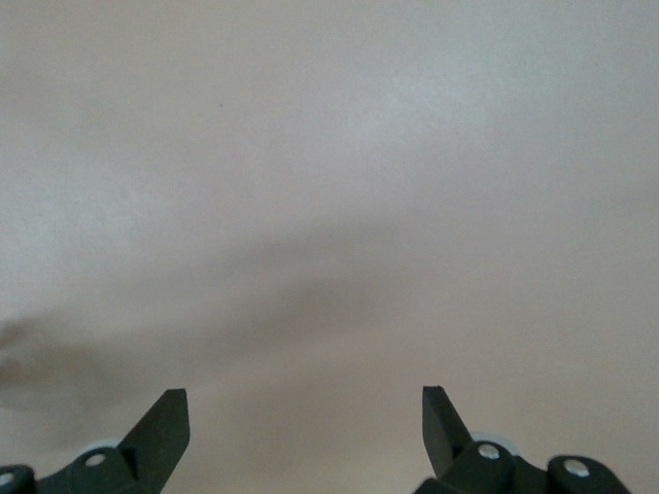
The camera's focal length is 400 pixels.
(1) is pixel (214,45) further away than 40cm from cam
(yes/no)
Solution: Yes
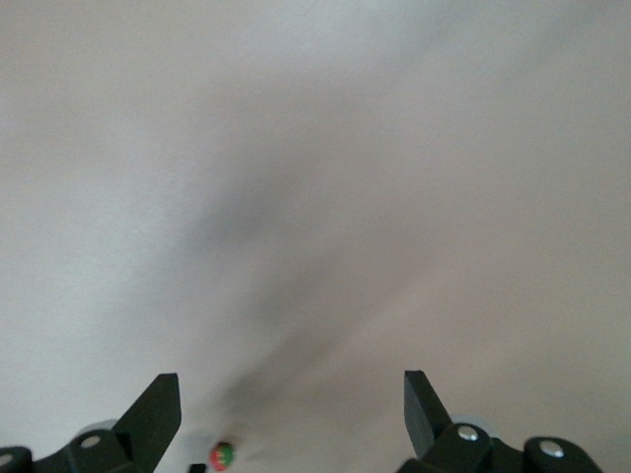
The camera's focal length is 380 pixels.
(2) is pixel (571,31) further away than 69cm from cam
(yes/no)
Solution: No
